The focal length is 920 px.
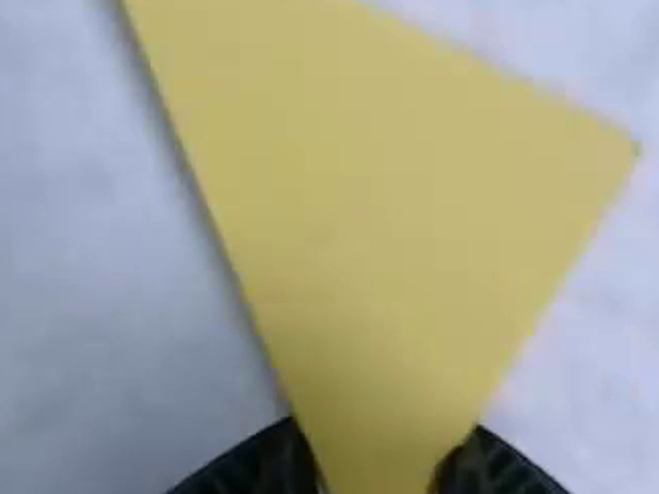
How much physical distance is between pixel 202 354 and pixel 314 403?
17 millimetres

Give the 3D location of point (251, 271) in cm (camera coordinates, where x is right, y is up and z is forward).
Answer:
(-1.0, -0.3, 11.3)

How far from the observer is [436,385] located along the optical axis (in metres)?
0.11

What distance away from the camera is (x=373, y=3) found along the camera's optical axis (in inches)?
4.05

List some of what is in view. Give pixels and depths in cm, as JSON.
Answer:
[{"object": "yellow triangle", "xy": [361, 212], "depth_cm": 10.8}]

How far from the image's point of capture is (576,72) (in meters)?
0.10

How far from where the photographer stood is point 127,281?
0.12 metres

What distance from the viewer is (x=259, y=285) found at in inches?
4.45

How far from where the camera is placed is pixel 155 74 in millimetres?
107

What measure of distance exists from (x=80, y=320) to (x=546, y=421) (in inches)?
2.46

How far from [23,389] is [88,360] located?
0.01 metres

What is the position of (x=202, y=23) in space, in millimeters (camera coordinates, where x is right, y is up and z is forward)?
(-14, 25, 104)

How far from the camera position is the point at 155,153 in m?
0.11

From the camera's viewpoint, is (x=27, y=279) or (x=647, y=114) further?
(x=27, y=279)

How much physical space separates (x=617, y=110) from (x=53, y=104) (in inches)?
2.60

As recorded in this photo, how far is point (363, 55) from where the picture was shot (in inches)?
4.04
